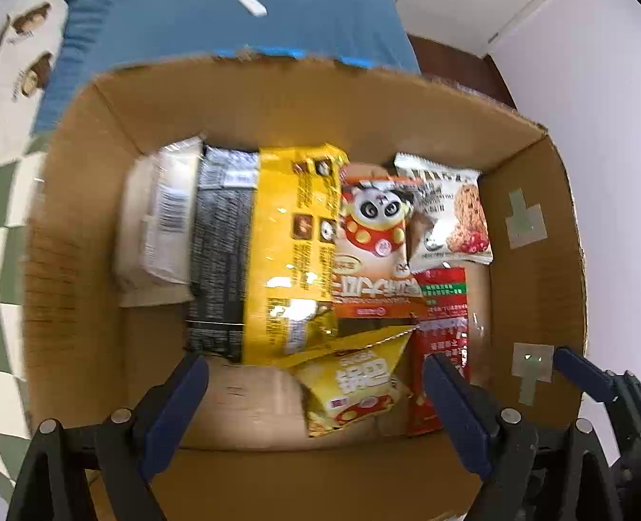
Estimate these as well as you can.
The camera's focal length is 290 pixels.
[request] How far back from the lens is pixel 360,120, in inches? Just the number.
[reply] 7.1
[request] Is the red sachet near 443,330 less than 10 inches from the camera? Yes or no?
[reply] yes
[request] Which lies at a shorter distance from the camera: the cardboard box near 74,244 or pixel 252,157?
[reply] cardboard box near 74,244
[request] What is the true 3D distance from the yellow Guoba bag near 353,385 to the red sachet near 443,330, in inches? Just the number.
[reply] 3.8
[request] What is the depth value of the yellow Guoba bag near 353,385, in inches? Just the number.
[reply] 6.2
